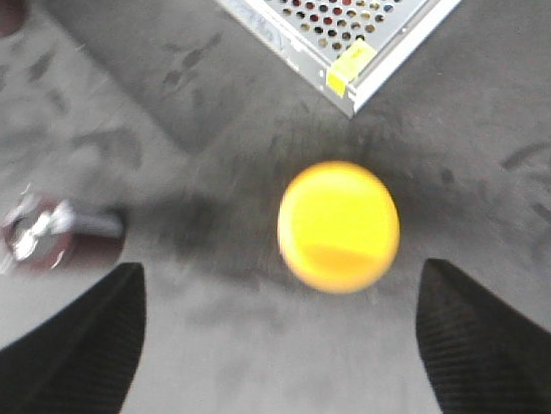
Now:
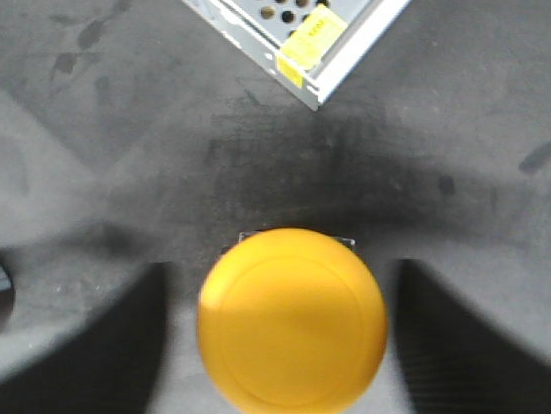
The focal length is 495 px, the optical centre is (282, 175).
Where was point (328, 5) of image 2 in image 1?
[364, 39]
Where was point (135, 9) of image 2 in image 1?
[225, 43]
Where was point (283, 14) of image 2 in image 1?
[334, 44]
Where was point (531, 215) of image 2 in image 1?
[511, 200]
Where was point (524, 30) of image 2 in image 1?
[506, 67]
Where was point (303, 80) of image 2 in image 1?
[346, 89]
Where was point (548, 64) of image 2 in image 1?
[524, 92]
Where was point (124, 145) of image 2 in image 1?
[211, 136]
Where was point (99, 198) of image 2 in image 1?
[190, 173]
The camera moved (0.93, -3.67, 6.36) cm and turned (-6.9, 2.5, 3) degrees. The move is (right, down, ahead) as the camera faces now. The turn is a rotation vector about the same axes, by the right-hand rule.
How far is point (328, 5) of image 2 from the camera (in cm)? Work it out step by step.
Match in image 1: (364, 39)
Lens distortion: small
Without the rotation = (364, 39) rotated by (6.9, -2.5, -3) degrees = (336, -30)
Shift in y = -30 - 5 = -35 px
Pixels from centre = -30 - 175 = -205 px
Depth = (focal length * move down - pixels from centre * move ahead) / shift = (495 * (-3.67) - (-205) * 6.36) / (-35) = (-1816.65 - (-1303.8)) / (-35) = -512.85 / (-35) = 14.7 cm
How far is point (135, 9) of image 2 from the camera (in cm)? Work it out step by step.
Match in image 1: (225, 43)
Lens distortion: small
Without the rotation = (225, 43) rotated by (6.9, -2.5, -3) degrees = (191, -20)
Shift in x = 191 - 135 = 56 px
Pixels from centre = 191 - 282 = -91 px
Depth = (focal length * move right - pixels from centre * move ahead) / shift = (495 * 0.93 - (-91) * 6.36) / 56 = (460.35 - (-578.76)) / 56 = 1039.11 / 56 = 18.6 cm
